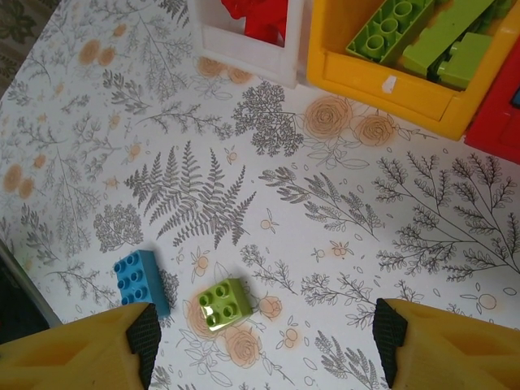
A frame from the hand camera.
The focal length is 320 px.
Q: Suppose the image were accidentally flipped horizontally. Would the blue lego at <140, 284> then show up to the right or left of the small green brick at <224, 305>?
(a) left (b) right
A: b
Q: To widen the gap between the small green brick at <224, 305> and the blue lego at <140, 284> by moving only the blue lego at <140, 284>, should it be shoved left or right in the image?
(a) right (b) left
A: b
